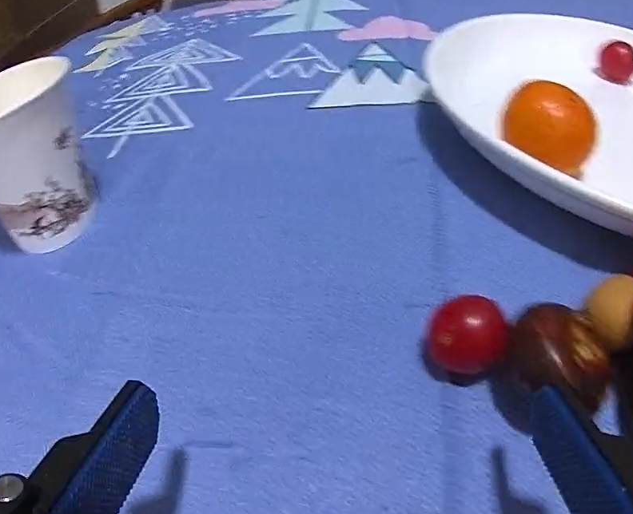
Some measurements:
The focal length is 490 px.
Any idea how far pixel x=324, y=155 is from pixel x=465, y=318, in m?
0.144
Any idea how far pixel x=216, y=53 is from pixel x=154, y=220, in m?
0.217
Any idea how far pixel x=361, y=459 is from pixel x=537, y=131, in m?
0.151
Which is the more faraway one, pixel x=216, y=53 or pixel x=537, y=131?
pixel x=216, y=53
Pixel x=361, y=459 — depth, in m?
0.143
